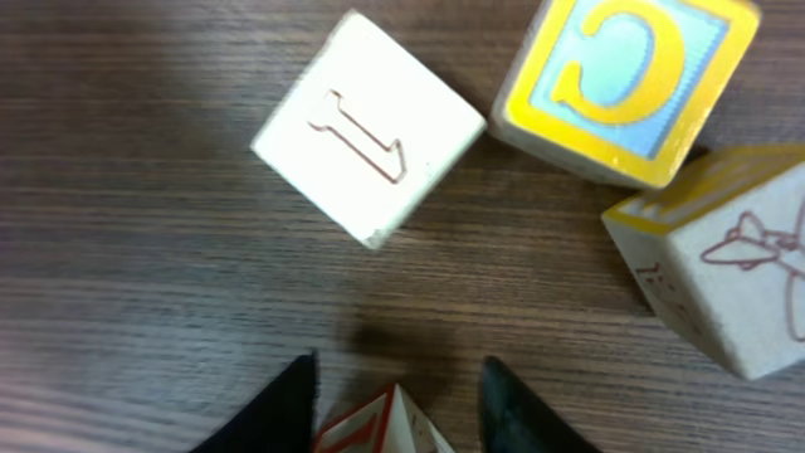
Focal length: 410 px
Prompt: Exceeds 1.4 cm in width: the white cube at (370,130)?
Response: yes

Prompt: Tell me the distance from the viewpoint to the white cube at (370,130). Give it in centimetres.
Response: 6.9 cm

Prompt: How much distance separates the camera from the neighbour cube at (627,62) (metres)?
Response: 0.063 m

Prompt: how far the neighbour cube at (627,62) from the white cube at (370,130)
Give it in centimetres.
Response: 4.2 cm

